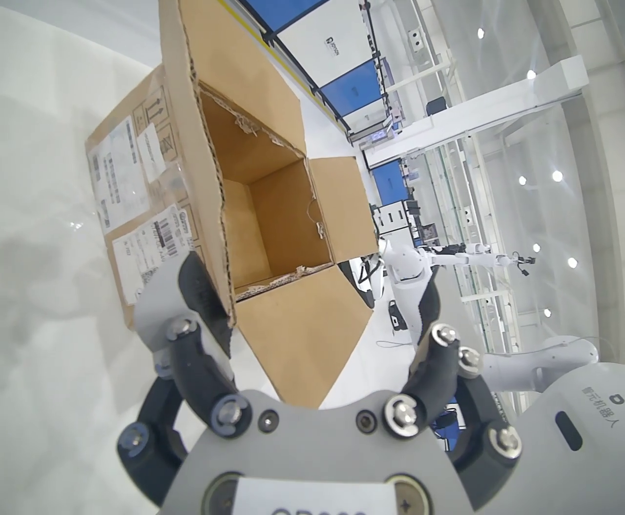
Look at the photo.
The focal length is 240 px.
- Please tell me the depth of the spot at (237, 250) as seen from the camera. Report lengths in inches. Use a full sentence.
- Measured from the camera, the spot at (237, 250) is 18.1 in away.
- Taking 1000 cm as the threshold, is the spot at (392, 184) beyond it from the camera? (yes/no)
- no
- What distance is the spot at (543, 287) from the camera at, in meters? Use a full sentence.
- The depth of the spot at (543, 287) is 6.842 m.
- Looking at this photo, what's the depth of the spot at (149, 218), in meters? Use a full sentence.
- Measured from the camera, the spot at (149, 218) is 0.226 m away.
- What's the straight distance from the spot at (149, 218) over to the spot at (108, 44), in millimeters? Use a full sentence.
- Measured in 3D, the distance from the spot at (149, 218) to the spot at (108, 44) is 1306 mm.
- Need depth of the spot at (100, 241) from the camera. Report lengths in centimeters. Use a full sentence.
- The camera sees the spot at (100, 241) at a depth of 25.9 cm.
